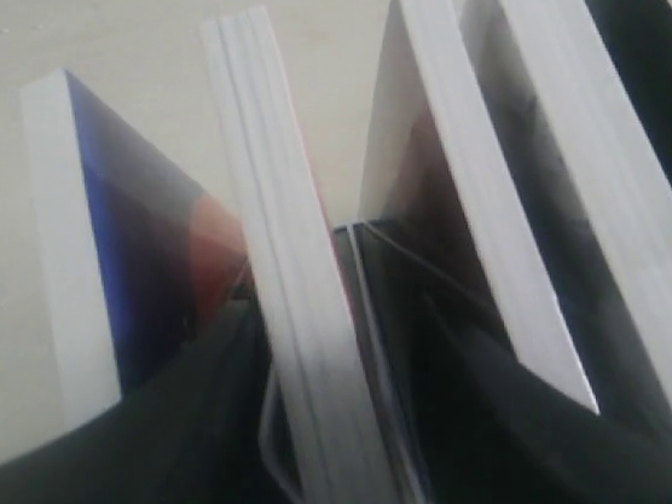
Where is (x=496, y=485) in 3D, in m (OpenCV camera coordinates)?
(0.020, 0.028, 0.076)

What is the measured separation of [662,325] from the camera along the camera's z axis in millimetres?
111

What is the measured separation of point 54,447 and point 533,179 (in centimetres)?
11.0

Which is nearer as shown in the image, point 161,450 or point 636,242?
point 161,450

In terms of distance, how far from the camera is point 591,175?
119 mm

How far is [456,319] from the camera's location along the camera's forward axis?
0.109 metres

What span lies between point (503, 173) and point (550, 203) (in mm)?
17

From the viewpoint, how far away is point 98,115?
0.151 meters

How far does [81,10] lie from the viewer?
0.391 m

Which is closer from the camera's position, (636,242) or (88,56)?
(636,242)

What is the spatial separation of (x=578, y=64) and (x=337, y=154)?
0.230m

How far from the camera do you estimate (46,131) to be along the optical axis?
13.7 centimetres

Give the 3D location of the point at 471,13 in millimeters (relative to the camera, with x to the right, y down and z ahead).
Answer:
(35, -61, 149)

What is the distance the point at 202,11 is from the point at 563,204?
325 mm

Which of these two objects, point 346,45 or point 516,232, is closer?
point 516,232

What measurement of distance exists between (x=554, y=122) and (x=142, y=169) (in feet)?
0.368

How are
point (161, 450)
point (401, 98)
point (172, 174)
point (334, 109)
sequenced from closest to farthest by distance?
point (161, 450) < point (401, 98) < point (172, 174) < point (334, 109)

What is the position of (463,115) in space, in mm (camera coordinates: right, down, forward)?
(27, -29, 126)

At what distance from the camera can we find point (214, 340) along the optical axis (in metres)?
0.097

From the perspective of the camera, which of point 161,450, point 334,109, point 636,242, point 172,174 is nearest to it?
point 161,450

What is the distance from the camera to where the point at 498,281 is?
11.7cm

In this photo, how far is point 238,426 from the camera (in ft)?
0.338
